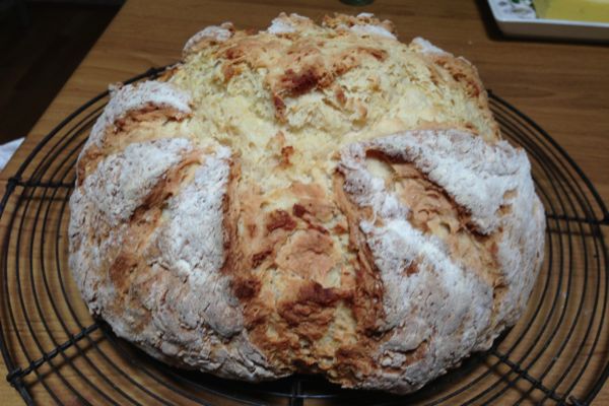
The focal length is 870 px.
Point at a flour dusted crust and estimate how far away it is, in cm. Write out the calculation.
Position in the image: (305, 208)
Edges: (73, 196), (544, 220)
Apparent span = √((544 − 73)² + (220 − 196)²) = 472 px
Actual span ≈ 22.0 cm
Depth = focal length × actual span / apparent span = 870 × 22.0 / 472 = 40.6 cm
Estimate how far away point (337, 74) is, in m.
0.422
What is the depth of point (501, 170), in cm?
41.7
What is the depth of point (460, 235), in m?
0.406
